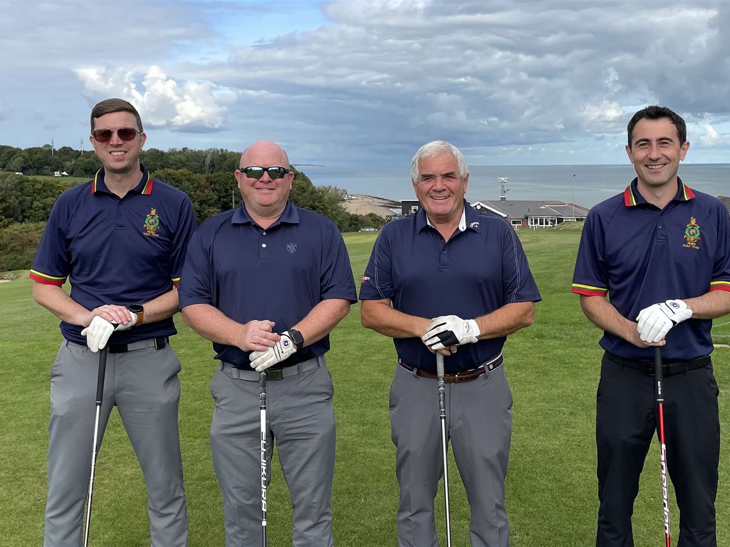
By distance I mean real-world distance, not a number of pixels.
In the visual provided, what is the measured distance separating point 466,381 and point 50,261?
2.41 metres

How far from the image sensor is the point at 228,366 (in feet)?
12.7

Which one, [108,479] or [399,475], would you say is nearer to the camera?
[399,475]

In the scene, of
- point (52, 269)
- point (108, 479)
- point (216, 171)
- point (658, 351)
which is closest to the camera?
point (658, 351)

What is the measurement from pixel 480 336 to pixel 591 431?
334cm

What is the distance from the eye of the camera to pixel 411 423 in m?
3.74

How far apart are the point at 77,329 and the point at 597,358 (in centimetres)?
725

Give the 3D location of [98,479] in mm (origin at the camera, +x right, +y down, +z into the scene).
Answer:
(-2001, 1553, 5505)

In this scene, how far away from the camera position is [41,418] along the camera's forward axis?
709 cm

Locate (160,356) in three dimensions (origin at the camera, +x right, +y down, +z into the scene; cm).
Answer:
(-115, 47, 410)

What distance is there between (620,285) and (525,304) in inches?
21.0

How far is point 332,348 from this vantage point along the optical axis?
10503 millimetres

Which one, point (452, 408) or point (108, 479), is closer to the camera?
point (452, 408)

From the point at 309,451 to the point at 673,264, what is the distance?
2133 mm

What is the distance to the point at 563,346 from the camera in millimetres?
10409

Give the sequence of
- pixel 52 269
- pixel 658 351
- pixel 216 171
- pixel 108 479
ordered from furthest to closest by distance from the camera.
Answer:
pixel 216 171 > pixel 108 479 > pixel 52 269 > pixel 658 351

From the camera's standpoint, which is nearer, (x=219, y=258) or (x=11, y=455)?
(x=219, y=258)

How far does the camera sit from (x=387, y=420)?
22.6 ft

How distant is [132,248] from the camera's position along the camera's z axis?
13.1 feet

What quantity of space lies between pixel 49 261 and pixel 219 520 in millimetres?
1991

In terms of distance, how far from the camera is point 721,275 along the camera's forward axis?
3.61 metres

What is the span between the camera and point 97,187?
4.05 meters

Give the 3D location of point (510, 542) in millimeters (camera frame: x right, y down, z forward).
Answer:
(888, 1637, 4305)
